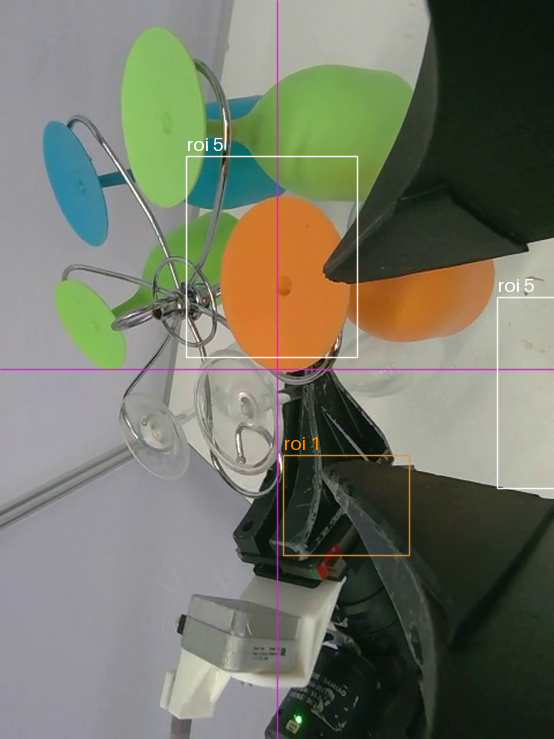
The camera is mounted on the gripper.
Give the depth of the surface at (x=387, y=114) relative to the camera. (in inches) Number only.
10.5
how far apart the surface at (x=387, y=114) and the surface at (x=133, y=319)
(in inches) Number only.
7.6
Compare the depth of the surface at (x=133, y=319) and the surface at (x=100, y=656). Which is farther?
surface at (x=100, y=656)
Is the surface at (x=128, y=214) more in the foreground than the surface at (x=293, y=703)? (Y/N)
N.
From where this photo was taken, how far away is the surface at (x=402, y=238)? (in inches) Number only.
3.9
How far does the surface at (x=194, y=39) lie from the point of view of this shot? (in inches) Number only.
22.5
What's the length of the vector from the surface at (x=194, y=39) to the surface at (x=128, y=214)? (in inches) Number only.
9.5
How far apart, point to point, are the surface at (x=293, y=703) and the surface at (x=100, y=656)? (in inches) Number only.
23.3
